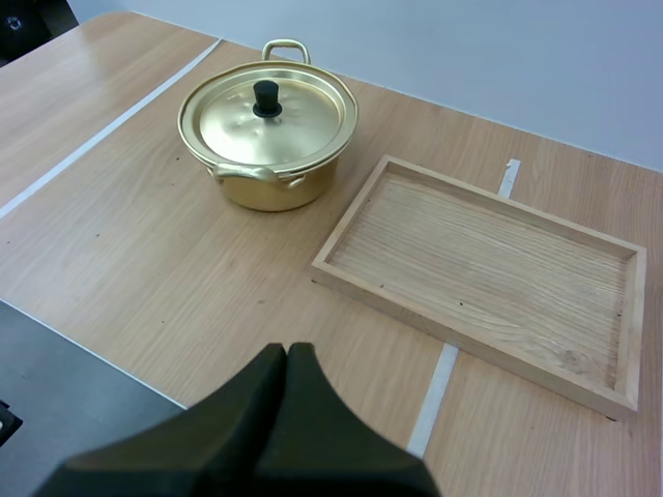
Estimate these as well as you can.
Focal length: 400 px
Input: Suppose I mirror this picture across its horizontal axis. Would the wooden tray @ (535, 292) then appear on the left or right?
A) right B) left
Output: A)
Input: In the picture, is moving to the wooden tray @ (535, 292) from the centre a move towards or away from the left edge?
A) towards B) away from
Output: B)
